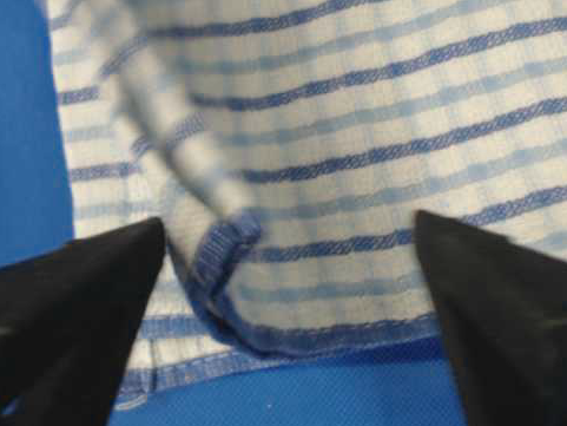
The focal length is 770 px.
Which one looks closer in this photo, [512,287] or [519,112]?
[512,287]

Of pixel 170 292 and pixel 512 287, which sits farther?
pixel 170 292

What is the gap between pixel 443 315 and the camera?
5.54 inches

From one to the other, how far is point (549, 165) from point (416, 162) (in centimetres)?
3.8

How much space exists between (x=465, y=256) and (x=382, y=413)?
0.11 metres

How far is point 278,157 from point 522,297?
145 mm

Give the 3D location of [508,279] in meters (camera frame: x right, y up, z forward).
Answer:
(0.031, -0.009, 0.104)

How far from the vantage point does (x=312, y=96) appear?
0.24m

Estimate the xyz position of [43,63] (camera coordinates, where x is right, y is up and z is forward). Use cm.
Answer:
(-8.2, 5.1, 26.2)

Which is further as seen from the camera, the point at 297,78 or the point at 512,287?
the point at 297,78

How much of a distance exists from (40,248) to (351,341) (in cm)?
10.2

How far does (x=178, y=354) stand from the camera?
0.22m

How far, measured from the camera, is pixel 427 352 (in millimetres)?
221

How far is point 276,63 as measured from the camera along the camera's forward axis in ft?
0.80

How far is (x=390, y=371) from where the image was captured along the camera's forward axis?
0.22 meters

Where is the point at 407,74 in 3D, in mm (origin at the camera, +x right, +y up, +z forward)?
(38, 43, 236)

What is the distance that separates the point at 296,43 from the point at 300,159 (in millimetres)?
39

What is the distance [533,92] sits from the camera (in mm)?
224

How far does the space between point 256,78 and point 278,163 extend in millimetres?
30

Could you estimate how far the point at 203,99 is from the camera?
0.793 feet

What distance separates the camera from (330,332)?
0.713 ft
